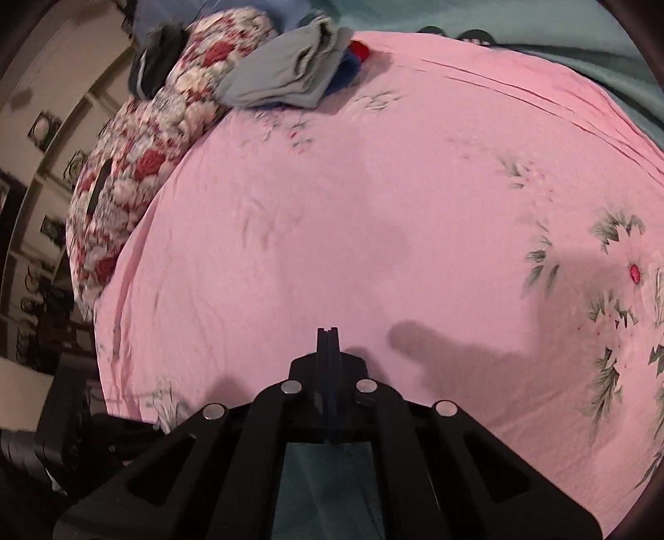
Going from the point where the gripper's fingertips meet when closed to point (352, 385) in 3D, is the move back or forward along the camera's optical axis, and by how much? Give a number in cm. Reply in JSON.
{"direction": "back", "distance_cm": 4.5}

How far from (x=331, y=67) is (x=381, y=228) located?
0.216 metres

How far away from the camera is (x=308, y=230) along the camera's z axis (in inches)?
8.84

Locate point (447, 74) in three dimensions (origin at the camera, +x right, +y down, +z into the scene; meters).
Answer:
(0.145, -0.239, 0.217)

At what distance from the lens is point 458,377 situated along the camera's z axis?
0.135 meters

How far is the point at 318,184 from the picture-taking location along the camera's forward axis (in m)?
0.239

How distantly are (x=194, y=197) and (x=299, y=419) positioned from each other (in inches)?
14.74

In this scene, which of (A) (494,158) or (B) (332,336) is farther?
(A) (494,158)

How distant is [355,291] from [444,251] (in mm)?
71

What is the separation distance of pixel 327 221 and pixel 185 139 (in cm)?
43.0

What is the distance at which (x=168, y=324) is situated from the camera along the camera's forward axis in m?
0.265

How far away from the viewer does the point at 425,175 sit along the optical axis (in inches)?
7.60

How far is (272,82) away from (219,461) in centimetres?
34.8

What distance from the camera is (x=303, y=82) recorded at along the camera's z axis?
0.232 m

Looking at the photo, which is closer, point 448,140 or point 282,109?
point 448,140

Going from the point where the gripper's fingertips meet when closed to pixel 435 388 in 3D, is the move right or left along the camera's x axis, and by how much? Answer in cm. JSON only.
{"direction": "right", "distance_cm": 6.6}

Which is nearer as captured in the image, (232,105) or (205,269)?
(205,269)

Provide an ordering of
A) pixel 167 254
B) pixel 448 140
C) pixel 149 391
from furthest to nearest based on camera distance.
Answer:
pixel 167 254 > pixel 149 391 > pixel 448 140

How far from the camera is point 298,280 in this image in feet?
0.689

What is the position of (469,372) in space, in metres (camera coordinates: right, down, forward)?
(0.088, 0.064, 0.134)

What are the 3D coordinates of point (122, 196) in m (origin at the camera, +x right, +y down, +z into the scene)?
(-0.429, -0.154, 0.386)

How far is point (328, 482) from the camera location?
131 millimetres

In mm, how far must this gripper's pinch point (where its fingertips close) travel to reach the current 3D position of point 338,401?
53

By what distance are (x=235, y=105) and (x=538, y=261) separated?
18.11 inches

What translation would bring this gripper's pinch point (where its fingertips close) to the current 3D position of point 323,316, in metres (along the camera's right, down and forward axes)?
(-0.005, -0.002, 0.060)

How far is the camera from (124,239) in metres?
0.429

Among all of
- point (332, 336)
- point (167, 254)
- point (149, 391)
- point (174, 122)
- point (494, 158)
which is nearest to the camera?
point (332, 336)
